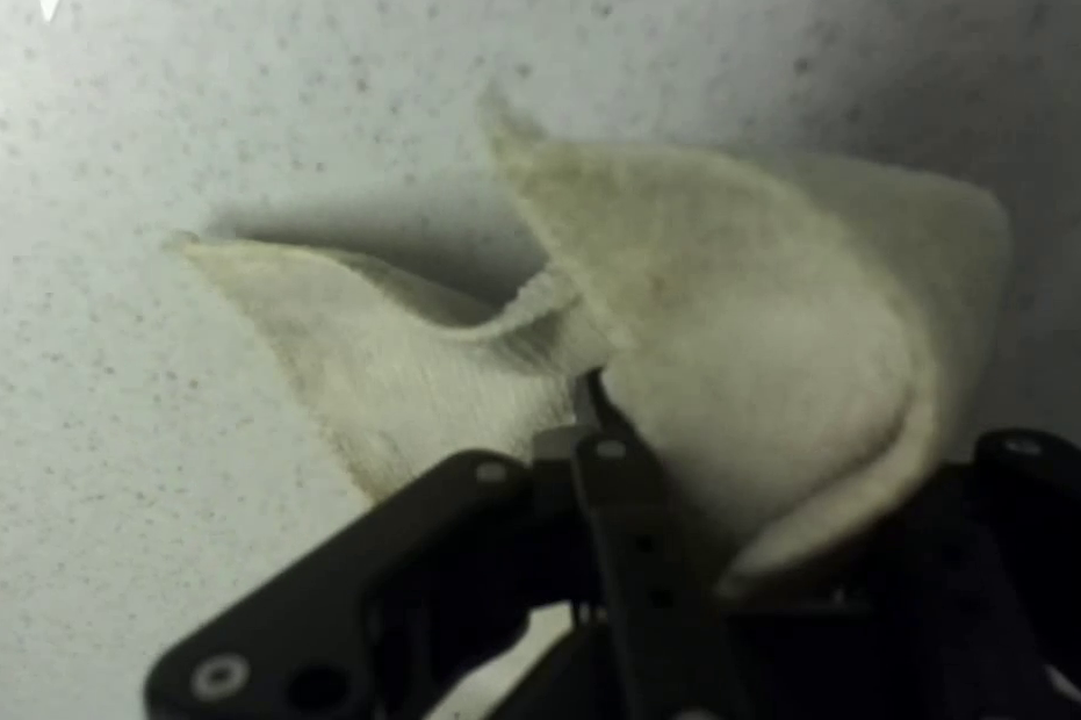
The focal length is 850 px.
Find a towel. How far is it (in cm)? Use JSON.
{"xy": [769, 282], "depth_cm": 13.3}
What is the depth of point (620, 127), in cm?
14.7
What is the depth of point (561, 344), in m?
0.165
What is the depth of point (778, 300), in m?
0.132
